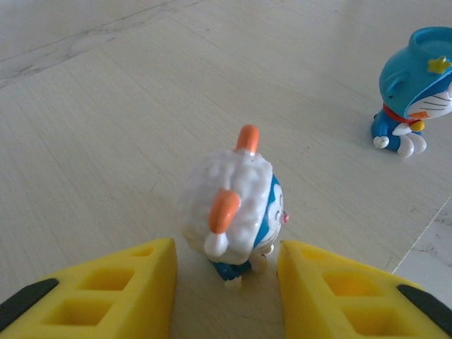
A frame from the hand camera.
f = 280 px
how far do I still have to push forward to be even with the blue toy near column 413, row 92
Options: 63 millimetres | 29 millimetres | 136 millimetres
29 millimetres
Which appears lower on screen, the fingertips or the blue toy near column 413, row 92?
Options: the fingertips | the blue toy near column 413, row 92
the fingertips
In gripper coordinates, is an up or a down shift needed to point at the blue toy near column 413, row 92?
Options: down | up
up
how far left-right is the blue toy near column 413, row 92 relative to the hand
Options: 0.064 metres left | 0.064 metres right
0.064 metres right
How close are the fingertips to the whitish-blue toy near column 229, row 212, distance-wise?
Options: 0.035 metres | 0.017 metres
0.035 metres
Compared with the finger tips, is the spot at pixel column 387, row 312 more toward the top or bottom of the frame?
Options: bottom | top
bottom
